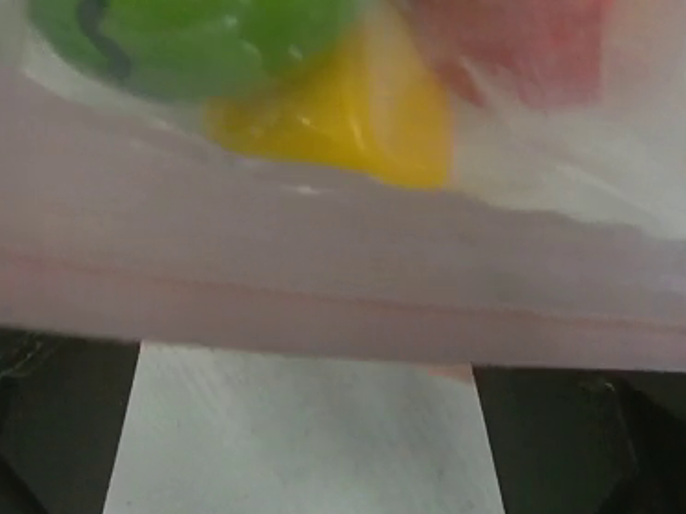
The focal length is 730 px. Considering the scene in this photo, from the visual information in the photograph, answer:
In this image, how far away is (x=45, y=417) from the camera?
98 mm

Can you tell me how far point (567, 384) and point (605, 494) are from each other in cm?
1.5

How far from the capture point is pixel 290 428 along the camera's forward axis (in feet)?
0.798

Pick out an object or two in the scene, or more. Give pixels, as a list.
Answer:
- crinkly transparent zip-top bag (273,240)

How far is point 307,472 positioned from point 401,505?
3.3 cm

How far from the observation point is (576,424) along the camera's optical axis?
0.315 ft

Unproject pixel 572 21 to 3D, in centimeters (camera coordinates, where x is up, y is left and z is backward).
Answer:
(7.3, -7.1, -22.2)

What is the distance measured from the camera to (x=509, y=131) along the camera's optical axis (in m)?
0.229

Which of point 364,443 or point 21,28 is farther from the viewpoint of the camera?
point 364,443

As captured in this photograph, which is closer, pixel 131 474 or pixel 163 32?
pixel 163 32

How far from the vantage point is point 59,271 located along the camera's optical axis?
0.765 feet

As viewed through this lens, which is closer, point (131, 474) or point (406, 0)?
point (406, 0)

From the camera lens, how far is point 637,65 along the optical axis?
228 mm

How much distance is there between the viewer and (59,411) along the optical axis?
10.4 cm

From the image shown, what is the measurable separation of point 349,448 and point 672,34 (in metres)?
0.168

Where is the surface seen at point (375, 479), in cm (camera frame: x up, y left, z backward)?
(-7.2, -1.0, -24.6)

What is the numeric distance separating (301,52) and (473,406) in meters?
0.127

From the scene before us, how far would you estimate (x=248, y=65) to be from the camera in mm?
189
